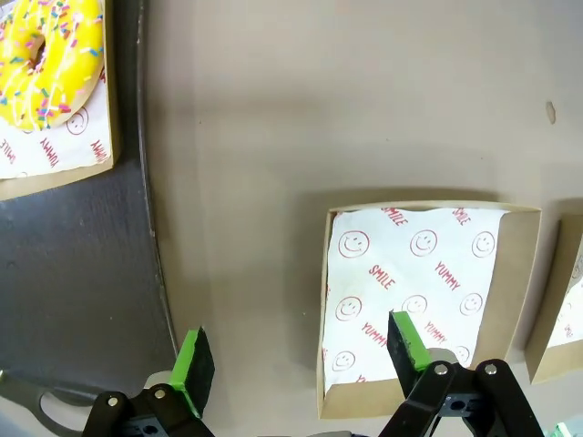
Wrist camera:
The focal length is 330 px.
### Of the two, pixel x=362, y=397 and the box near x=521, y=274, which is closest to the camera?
box near x=521, y=274

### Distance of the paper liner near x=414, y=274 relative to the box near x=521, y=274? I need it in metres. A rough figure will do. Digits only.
0.07

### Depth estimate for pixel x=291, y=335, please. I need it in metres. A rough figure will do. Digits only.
0.21

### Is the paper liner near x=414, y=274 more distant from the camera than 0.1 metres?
yep

